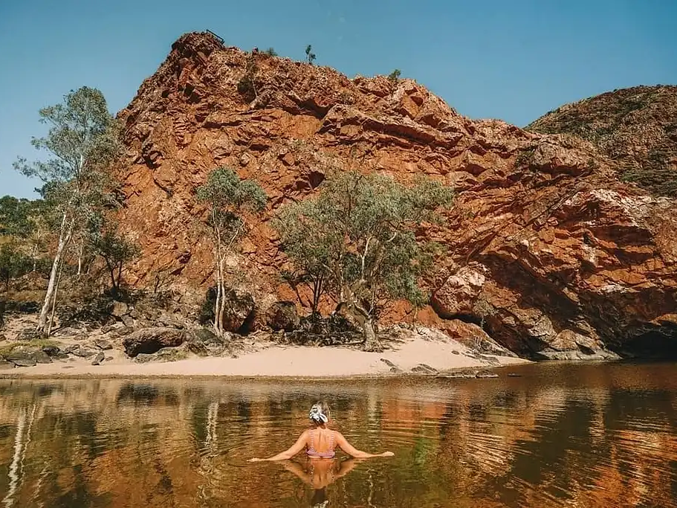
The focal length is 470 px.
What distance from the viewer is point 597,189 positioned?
46886 millimetres

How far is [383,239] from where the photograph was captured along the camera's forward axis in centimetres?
3776

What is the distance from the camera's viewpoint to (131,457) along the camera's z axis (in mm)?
8822

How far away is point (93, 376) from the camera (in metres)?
21.8

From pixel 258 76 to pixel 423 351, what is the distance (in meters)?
41.5

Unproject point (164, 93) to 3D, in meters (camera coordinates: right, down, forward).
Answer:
(-22.53, -20.78, 60.32)

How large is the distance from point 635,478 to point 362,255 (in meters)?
29.7

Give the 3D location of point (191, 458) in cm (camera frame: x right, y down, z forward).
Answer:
(-280, 389, 889)

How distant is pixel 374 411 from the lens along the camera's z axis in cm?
1467

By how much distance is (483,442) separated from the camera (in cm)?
1094

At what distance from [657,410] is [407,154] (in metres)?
44.1

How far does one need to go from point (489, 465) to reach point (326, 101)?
55520 mm

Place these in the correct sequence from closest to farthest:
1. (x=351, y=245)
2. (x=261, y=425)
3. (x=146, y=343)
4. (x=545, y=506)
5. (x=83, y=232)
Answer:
(x=545, y=506), (x=261, y=425), (x=146, y=343), (x=83, y=232), (x=351, y=245)

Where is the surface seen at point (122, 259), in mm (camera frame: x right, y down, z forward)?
(-20108, 480, 43176)

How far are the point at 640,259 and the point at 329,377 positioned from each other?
36.1 meters

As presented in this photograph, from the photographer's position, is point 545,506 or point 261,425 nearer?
point 545,506

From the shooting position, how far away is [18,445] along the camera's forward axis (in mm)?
9516

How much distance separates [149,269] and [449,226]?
32.8 meters

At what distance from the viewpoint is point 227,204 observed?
128 ft

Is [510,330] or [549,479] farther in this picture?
[510,330]

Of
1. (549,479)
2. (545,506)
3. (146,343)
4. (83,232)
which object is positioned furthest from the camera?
(83,232)

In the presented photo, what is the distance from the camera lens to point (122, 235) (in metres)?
45.7

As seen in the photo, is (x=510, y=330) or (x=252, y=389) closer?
(x=252, y=389)
